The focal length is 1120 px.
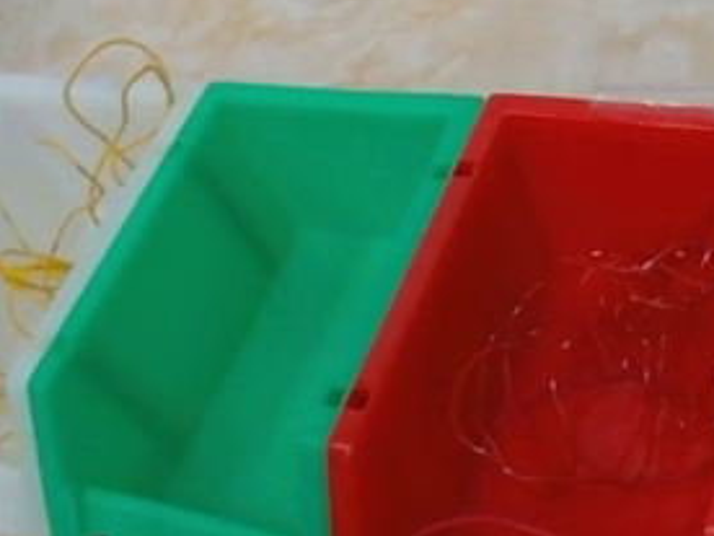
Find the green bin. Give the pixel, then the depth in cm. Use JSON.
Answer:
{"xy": [257, 330], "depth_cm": 46.9}

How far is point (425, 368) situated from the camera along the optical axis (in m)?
0.349

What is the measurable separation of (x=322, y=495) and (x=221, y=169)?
16.4 centimetres

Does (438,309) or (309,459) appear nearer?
(309,459)

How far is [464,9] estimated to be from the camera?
551 millimetres

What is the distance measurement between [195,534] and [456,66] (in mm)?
261

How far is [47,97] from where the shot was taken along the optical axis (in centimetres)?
49.4

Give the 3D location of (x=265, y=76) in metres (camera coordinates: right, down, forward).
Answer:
(-0.043, -0.093, 0.578)

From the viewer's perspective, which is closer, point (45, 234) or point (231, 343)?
point (231, 343)

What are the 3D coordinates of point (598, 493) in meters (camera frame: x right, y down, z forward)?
(0.082, 0.075, 0.365)

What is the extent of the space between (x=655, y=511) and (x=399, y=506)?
0.279ft

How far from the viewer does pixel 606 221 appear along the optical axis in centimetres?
39.4

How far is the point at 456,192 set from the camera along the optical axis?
14.41 inches

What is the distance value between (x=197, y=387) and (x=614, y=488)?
172mm

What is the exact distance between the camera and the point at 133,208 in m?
0.425

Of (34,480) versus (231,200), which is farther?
(231,200)

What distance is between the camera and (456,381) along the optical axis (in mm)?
368

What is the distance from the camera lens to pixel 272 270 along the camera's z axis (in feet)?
1.579
